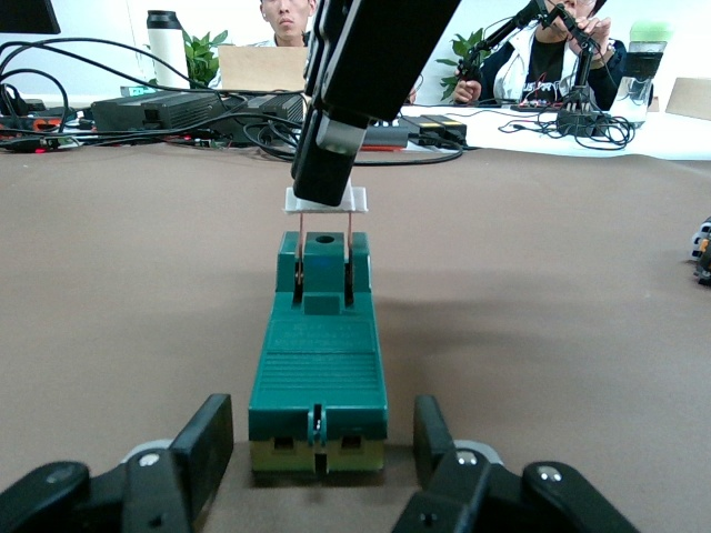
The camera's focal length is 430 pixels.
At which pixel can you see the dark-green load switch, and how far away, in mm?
(319,368), 148 mm
